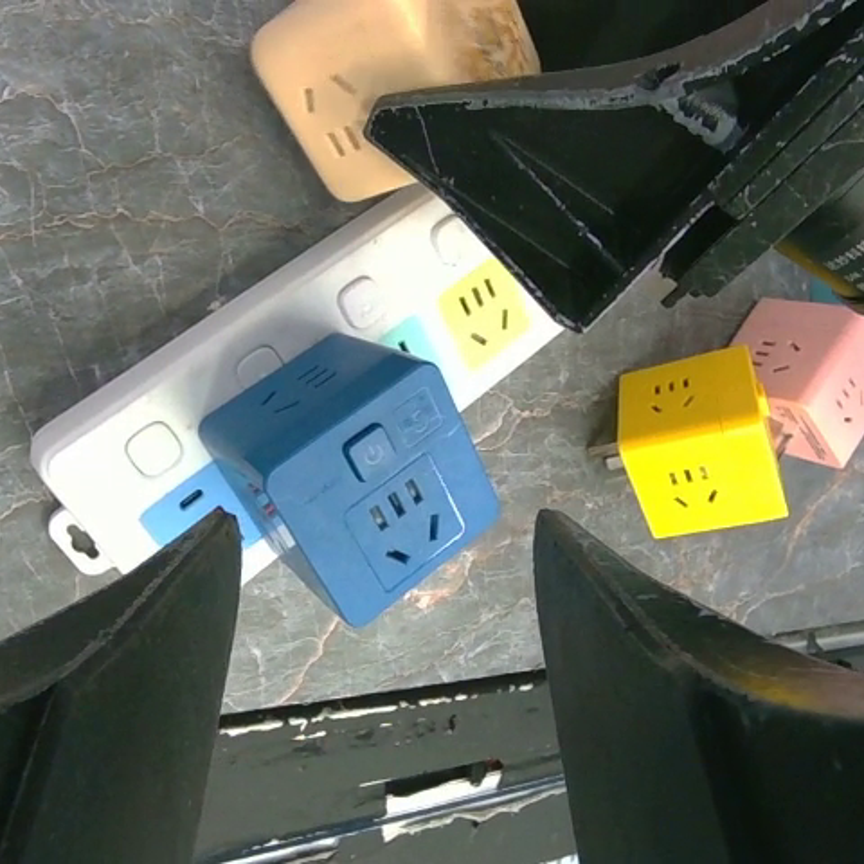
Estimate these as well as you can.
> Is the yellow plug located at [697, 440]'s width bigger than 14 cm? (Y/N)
N
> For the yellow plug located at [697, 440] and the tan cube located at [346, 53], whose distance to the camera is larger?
yellow plug
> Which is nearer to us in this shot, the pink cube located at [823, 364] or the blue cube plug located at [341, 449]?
blue cube plug
